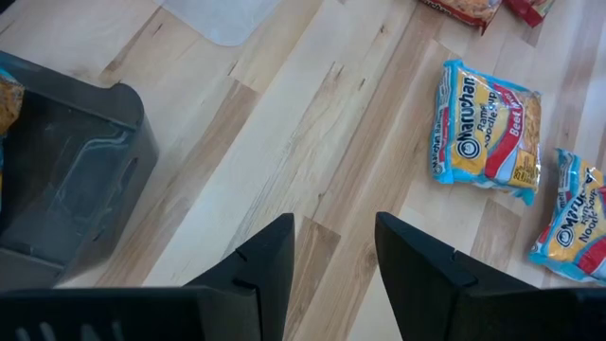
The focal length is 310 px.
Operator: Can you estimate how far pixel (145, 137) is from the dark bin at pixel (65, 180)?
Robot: I get 3.7 in.
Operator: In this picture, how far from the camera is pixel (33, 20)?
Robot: Depth: 10.7 in.
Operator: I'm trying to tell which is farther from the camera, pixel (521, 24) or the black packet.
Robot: I can't see the black packet here.
